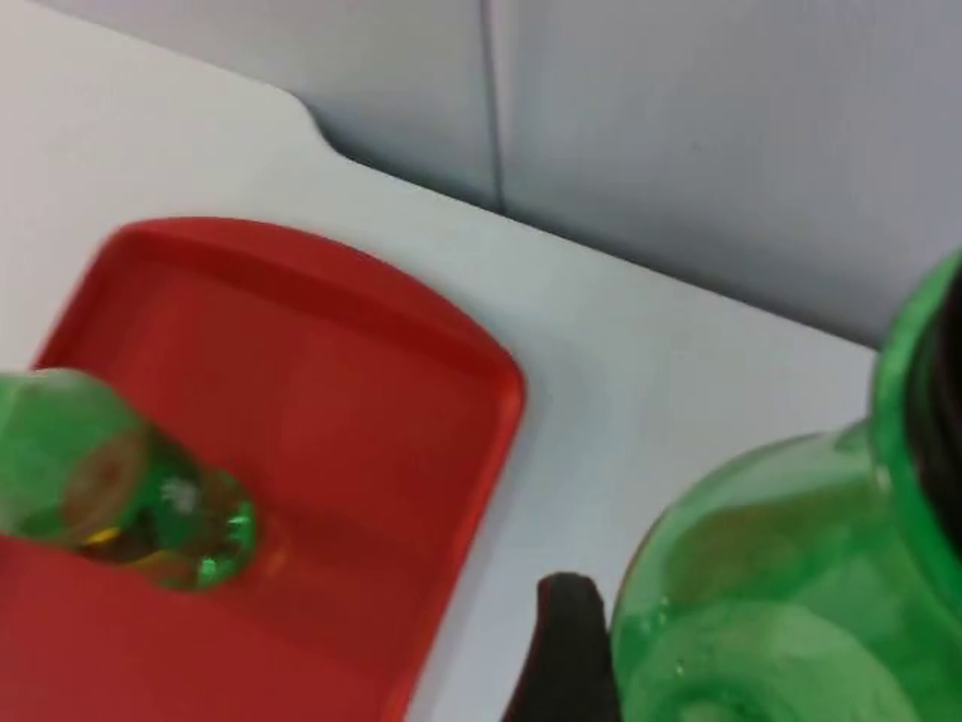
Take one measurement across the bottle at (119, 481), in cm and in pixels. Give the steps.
Physical size ≈ 5.7 cm
Edge pixels: (94, 559), (141, 417)
Apparent size = √((141 − 94)² + (559 − 417)²) = 150 px
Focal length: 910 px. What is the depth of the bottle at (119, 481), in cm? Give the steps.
Depth = focal length × physical size ÷ apparent size = 910 × 5.7 ÷ 150 = 34.6 cm
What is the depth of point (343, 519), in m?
0.477
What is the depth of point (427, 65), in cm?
47.2
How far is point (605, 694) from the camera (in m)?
0.083
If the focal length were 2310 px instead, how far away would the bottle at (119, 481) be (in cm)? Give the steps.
Depth = focal length × physical size ÷ apparent size = 2310 × 5.7 ÷ 150 = 87.8 cm
